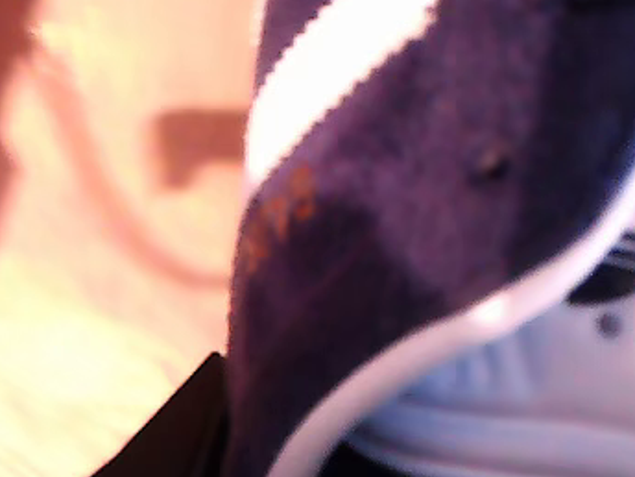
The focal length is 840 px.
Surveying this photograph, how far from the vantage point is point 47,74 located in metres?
0.177

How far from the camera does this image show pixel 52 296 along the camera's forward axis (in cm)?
19.9

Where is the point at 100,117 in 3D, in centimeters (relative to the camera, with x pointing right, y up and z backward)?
(-4.8, 2.7, -18.1)

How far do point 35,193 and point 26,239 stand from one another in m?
0.012

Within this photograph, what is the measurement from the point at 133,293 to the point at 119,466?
108 millimetres

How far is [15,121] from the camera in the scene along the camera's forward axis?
0.181 meters

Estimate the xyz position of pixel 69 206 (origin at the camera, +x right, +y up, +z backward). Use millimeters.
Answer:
(-57, 7, -189)

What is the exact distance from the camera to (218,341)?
20.4cm

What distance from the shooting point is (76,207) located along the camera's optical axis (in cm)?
18.9

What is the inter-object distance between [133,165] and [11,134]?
28 millimetres

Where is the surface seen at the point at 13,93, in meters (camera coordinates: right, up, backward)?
(-0.067, 0.032, -0.178)

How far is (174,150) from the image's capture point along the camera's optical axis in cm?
18.4

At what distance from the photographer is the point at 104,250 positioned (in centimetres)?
19.4

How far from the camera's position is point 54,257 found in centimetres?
19.5

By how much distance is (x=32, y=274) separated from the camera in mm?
196

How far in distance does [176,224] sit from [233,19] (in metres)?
0.049
